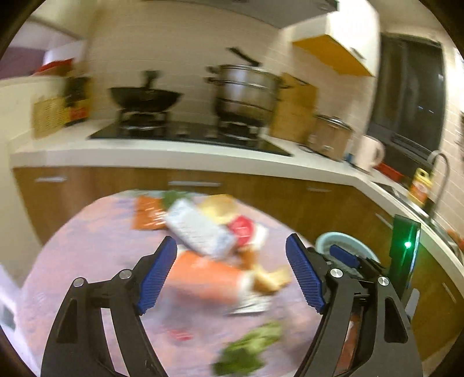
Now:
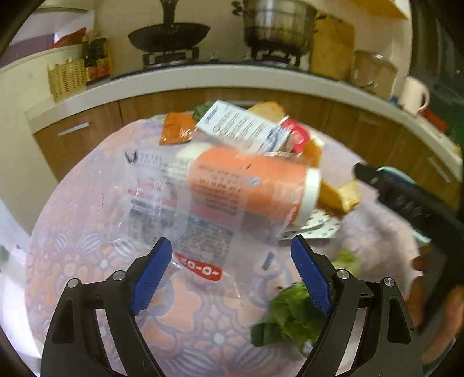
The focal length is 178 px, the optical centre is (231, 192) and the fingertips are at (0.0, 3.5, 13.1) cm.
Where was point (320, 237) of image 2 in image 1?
[254, 311]
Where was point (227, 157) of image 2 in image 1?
[188, 258]
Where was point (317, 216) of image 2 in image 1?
[252, 297]
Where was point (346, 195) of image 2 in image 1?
[277, 278]
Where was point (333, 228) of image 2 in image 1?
[265, 304]
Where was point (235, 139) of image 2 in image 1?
[194, 236]
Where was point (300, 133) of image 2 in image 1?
[246, 227]
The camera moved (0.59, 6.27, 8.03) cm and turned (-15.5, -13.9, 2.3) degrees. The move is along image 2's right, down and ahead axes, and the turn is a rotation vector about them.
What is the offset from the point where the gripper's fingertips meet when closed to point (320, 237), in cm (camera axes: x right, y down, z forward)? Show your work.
Same point in image 1: (254, 311)
Lens distortion: too large to triangulate
Depth by eye ~ 15.1 cm
Right of the camera ~ 8.5 cm
Down from the camera ~ 4.3 cm
Offset = (right, down, depth) - fingertips = (8.5, 4.3, 15.1) - (0.0, 3.5, 13.1) = (8.5, 0.8, 2.0) cm
If I closed now, would that point be between the fingertips? no
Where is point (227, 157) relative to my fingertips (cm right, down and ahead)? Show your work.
Same point in image 1: (188, 258)
Lens distortion: too large to triangulate
Depth by eye ~ 14.3 cm
Right of the camera = (x - centre x) * depth / focal length = (227 - 231) * 14.3 / 178 = -0.3 cm
Down from the camera = (y - centre y) * depth / focal length = (157 - 192) * 14.3 / 178 = -2.8 cm
Offset = (right, down, depth) - fingertips = (-0.3, -2.8, 14.3) - (0.0, 3.5, 13.1) = (-0.3, -6.3, 1.2) cm
If I closed now, would that point be between the fingertips? no
